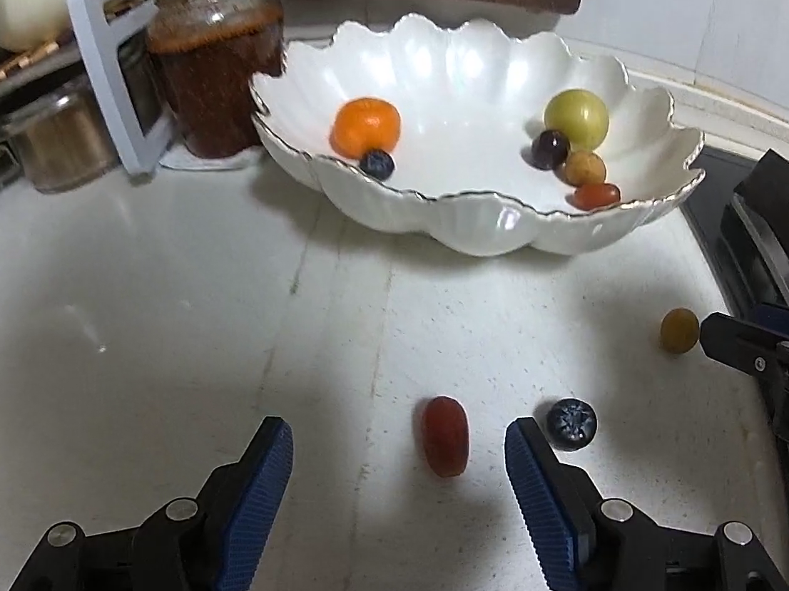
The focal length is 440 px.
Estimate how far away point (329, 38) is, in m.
0.36
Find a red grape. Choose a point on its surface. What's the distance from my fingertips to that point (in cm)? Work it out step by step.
Where the fingertips would meet: pixel (396, 426), depth ≈ 13.1 cm
Red grape: pixel (444, 435), depth ≈ 15.8 cm
Ahead = object depth - fingertip depth = 15.8 - 13.1 = 2.7 cm
Right of the fingertips ≈ 1.8 cm
Down from the fingertips ≈ 1.1 cm
Distance = √(ahead² + right² + down²) = √(2.7² + 1.8² + 1.1²) = 3.4 cm
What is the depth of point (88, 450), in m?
0.16
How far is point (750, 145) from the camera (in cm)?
35.5
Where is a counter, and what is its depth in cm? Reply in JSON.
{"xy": [131, 327], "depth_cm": 20.7}
